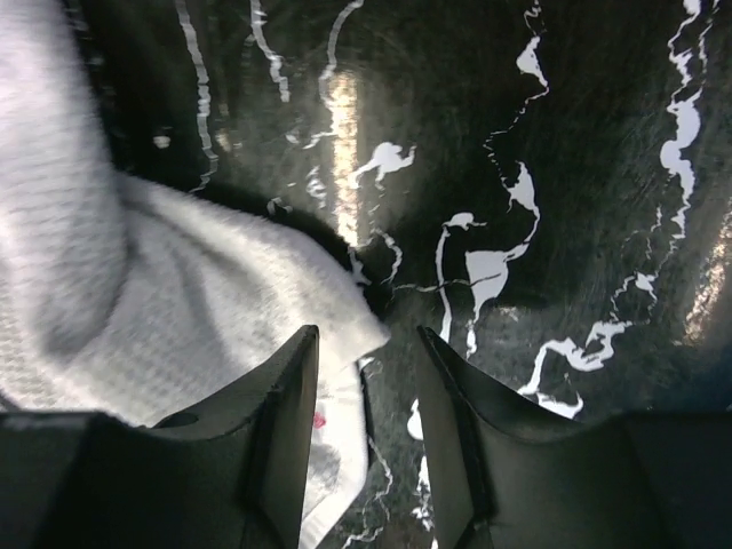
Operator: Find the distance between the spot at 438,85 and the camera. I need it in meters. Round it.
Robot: about 0.12 m
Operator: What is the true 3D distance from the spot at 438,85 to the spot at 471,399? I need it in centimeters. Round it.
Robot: about 8 cm
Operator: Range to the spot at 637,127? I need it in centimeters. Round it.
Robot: about 11 cm
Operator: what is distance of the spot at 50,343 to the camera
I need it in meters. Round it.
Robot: about 0.13 m
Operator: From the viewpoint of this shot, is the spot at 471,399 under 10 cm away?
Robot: yes
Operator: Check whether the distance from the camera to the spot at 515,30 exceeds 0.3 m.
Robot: no
